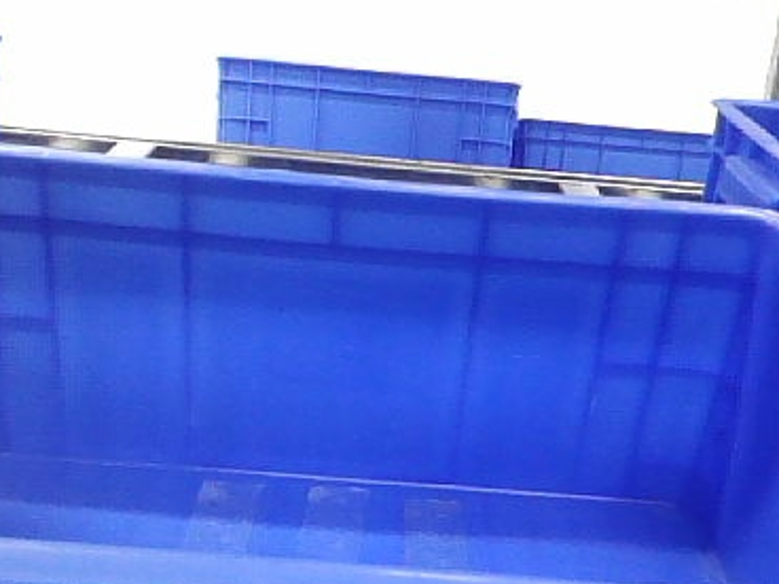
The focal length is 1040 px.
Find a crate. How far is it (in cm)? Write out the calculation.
Position in the image: (272, 104)
Edge pixels: (221, 99), (512, 125)
Apparent span = √((512 - 221)² + (125 - 99)²) = 292 px
Real span ≈ 43.0 cm
Depth = focal length × real span / apparent span = 1040 × 43.0 / 292 = 153.2 cm
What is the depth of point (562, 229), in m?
0.484
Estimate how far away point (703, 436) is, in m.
0.531
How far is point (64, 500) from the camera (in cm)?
51.3
